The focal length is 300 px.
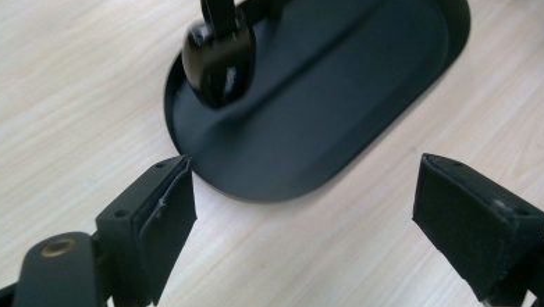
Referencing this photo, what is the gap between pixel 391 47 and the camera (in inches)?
11.08

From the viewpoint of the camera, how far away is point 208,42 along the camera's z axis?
0.559ft

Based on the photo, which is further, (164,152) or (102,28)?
(102,28)

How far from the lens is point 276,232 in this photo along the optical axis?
230 mm

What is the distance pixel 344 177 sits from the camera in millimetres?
247

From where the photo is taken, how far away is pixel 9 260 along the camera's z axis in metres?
0.21

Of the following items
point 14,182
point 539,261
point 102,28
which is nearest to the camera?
point 539,261

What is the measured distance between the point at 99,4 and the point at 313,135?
0.22 metres

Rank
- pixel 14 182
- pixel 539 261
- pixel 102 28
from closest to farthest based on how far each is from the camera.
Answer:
pixel 539 261 < pixel 14 182 < pixel 102 28

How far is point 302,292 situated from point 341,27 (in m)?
0.23

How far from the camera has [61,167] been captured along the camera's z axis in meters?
0.23

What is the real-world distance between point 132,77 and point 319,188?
7.04 inches

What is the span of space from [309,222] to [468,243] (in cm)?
16.4

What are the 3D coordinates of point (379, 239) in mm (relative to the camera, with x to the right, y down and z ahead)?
(85, 68, 237)

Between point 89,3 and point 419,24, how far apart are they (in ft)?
1.00

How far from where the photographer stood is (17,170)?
22.1 centimetres

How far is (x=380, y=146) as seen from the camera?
0.844ft

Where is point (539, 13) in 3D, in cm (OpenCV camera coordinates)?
(28.5, -15.0, 31.6)

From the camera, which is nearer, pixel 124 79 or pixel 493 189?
pixel 493 189

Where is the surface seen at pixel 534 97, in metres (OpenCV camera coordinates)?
(0.256, -0.054, 0.288)

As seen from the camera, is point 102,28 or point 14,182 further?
point 102,28

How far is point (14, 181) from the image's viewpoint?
0.22 m
